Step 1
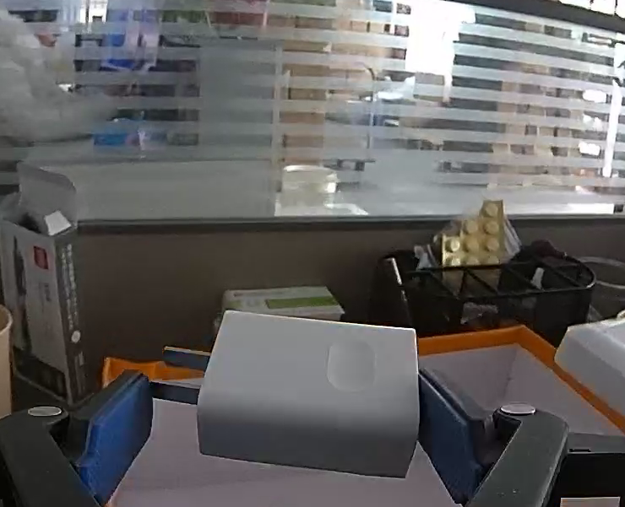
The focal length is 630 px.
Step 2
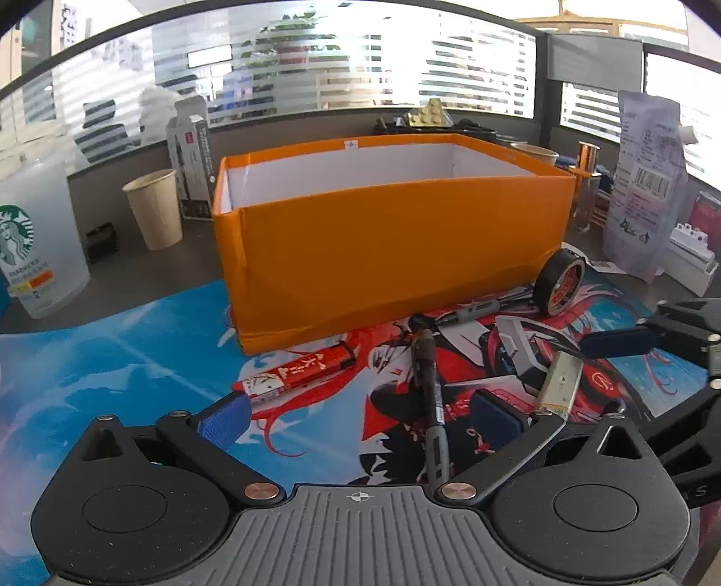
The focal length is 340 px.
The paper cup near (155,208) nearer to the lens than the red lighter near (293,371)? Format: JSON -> {"value": false}
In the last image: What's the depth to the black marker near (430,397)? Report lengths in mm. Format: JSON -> {"value_mm": 178}
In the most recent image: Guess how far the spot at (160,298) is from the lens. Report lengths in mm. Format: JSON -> {"value_mm": 287}
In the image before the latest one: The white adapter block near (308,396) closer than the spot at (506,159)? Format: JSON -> {"value": true}
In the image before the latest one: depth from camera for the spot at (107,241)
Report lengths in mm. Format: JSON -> {"value_mm": 499}
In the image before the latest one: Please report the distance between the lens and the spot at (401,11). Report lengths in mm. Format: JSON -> {"value_mm": 510}
